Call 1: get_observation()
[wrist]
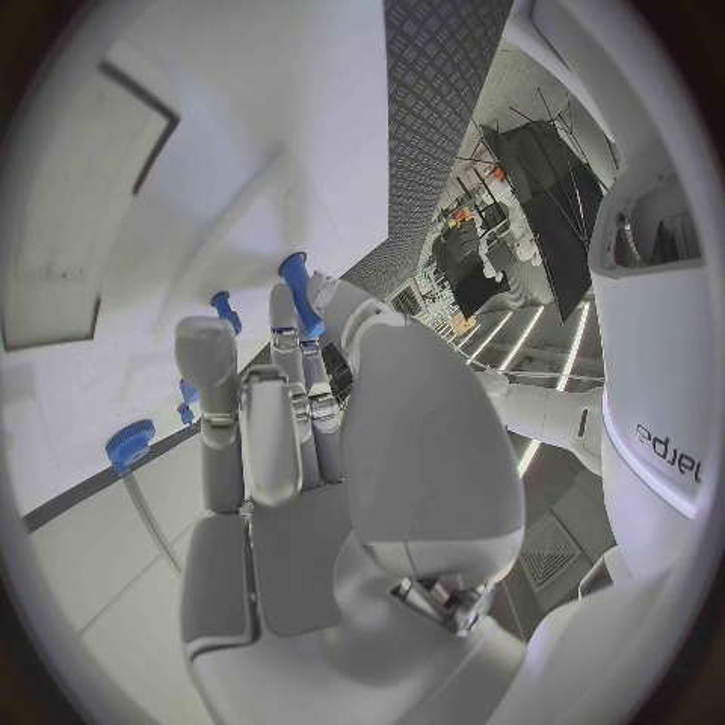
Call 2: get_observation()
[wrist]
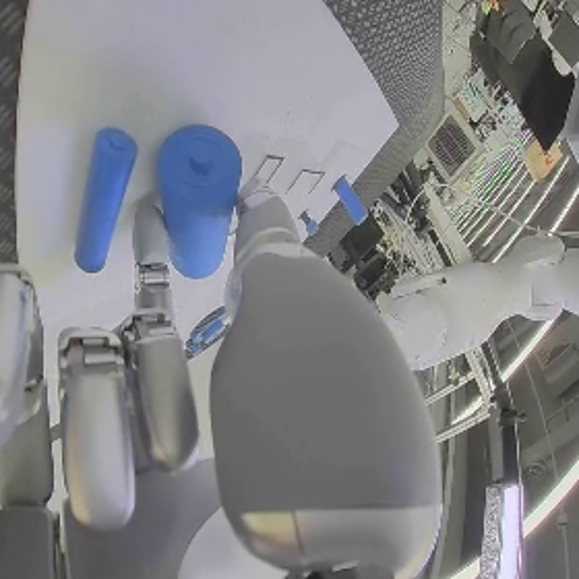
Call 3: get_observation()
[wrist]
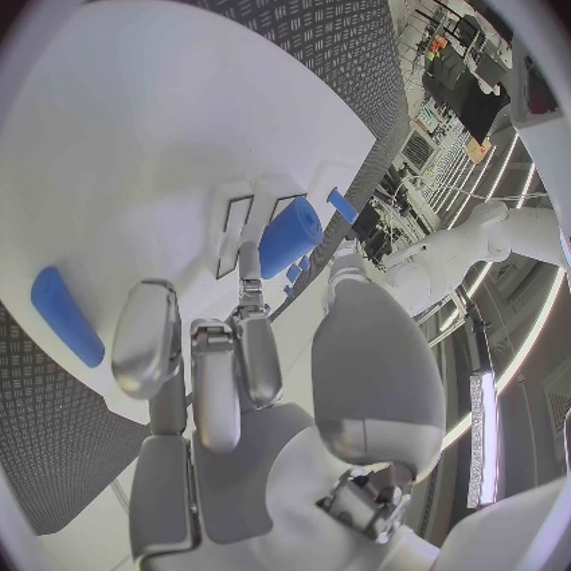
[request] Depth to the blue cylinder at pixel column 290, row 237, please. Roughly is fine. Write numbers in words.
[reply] Thirteen centimetres
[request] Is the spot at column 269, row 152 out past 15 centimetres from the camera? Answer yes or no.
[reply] No
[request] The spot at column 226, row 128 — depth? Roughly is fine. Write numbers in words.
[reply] Seven centimetres
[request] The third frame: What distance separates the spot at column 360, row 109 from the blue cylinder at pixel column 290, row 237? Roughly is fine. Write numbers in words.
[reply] Fifteen centimetres
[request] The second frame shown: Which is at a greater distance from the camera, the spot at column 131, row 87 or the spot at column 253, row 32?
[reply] The spot at column 253, row 32
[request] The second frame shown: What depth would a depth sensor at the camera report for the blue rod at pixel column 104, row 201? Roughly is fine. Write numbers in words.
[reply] Eight centimetres
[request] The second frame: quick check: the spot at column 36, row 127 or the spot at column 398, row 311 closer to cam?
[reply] The spot at column 36, row 127
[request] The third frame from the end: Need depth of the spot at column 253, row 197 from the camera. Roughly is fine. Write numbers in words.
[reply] Six centimetres
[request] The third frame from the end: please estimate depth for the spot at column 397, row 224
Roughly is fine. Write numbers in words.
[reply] Twenty centimetres
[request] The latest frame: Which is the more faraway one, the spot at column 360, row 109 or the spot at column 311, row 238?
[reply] The spot at column 360, row 109
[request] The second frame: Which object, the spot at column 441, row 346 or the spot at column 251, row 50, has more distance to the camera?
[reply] The spot at column 441, row 346
